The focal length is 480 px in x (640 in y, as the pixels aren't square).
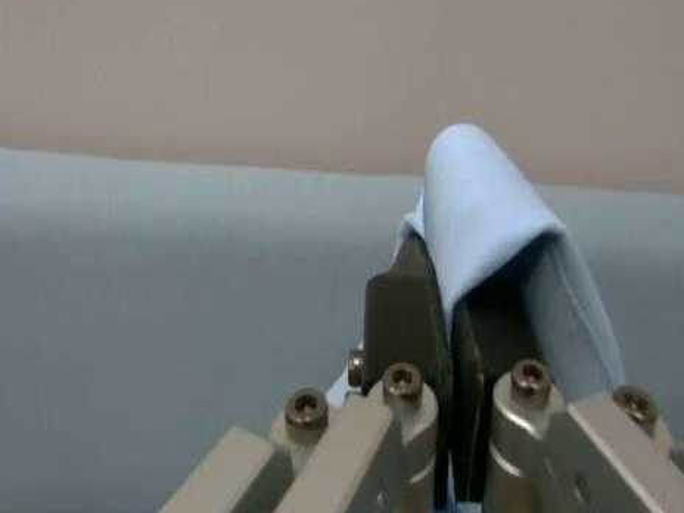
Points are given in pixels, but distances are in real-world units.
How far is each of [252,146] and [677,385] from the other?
635 mm

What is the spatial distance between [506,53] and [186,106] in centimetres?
41.0

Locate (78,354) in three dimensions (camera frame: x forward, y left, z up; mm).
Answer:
(626, 328, -92)

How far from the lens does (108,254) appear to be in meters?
0.590

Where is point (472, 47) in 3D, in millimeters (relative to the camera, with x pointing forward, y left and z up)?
(595, -165, 197)

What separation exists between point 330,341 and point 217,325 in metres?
0.141

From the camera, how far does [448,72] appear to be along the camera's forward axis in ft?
1.998

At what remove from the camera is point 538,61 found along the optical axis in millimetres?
599

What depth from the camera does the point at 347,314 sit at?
1.952 feet

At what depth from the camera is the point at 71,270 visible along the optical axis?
598mm

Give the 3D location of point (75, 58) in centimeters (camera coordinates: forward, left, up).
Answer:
(61.4, 32.2, 18.1)

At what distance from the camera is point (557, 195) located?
0.616 metres

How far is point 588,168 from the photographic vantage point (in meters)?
0.655

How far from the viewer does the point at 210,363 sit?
622mm

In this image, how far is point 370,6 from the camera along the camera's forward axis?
572 millimetres

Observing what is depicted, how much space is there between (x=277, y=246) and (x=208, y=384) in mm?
170

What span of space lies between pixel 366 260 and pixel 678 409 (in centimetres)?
48.1

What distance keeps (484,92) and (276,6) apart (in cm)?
27.3
